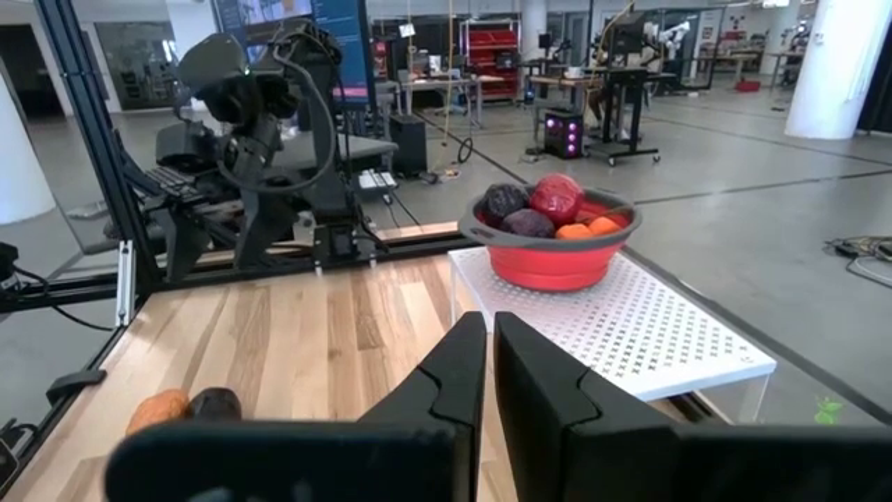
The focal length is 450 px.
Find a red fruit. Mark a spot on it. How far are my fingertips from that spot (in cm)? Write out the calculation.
Where the fingertips would meet: at (492, 328), depth ≈ 10.9 cm
Red fruit: at (555, 200), depth ≈ 51.2 cm
Ahead = object depth - fingertip depth = 51.2 - 10.9 = 40.3 cm
Right of the fingertips ≈ 11.1 cm
Down from the fingertips ≈ -7.7 cm
Total distance = sqrt(ahead^2 + right^2 + down^2) = sqrt(40.3^2 + 11.1^2 + (-7.7)^2) = 42.5 cm
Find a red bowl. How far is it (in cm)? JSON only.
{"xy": [540, 264], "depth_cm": 47.9}
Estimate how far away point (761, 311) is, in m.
2.20
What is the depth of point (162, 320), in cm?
74.9
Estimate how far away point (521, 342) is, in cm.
8.7
